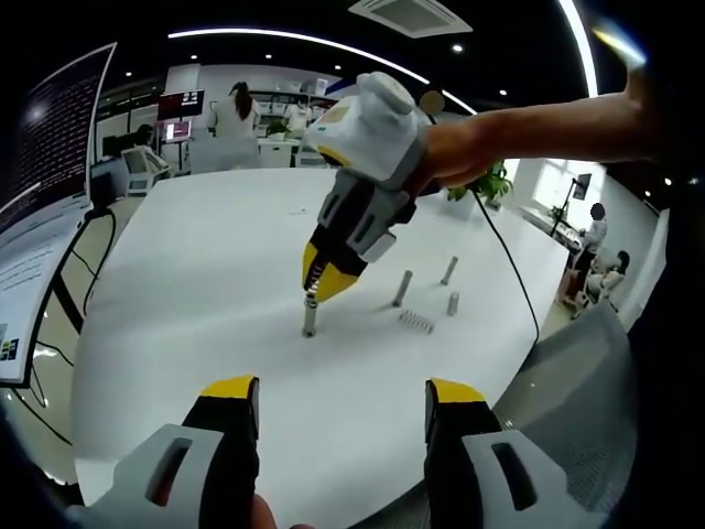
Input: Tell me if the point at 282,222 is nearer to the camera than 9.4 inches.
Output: no
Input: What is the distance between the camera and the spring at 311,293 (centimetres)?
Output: around 23.8 centimetres
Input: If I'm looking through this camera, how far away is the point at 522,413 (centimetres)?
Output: around 20.3 centimetres
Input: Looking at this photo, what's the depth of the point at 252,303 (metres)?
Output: around 0.296 metres
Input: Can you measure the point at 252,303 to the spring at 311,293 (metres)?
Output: around 0.109 metres
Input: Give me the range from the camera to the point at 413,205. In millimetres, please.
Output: around 186 millimetres
